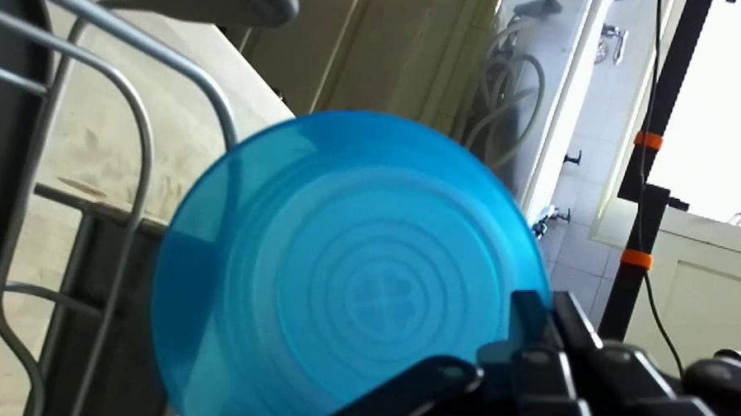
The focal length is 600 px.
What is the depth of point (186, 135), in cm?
35.4
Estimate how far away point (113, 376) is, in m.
0.228
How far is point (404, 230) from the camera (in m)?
0.186
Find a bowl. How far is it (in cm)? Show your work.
Position in the image: (383, 293)
Opposite edges: (154, 344), (501, 186)
Apparent size = √((501 − 154)² + (344 − 186)²) = 381 px
True size ≈ 11.3 cm
Distance from the camera = focal length × true size / apparent size = 600 × 11.3 / 381 = 17.8 cm
